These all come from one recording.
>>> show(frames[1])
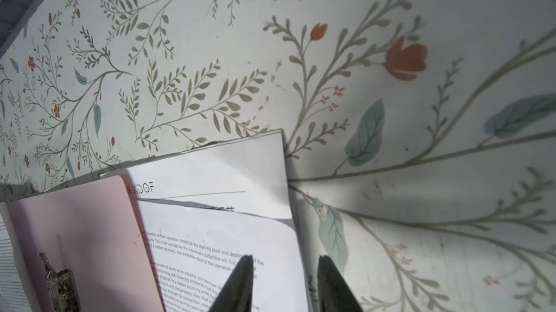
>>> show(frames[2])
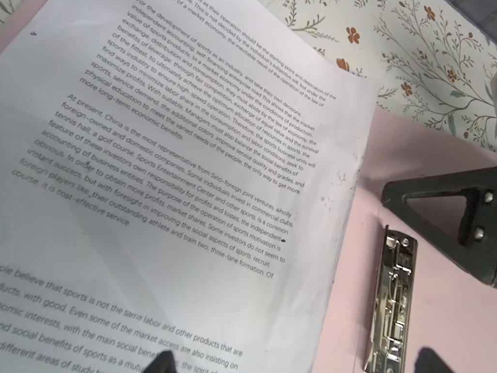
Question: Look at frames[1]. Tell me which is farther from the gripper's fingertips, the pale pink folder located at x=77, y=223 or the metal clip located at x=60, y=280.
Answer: the metal clip

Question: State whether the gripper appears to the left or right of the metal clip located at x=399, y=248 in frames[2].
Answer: left

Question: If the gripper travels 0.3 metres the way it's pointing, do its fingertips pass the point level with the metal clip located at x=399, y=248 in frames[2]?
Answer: yep

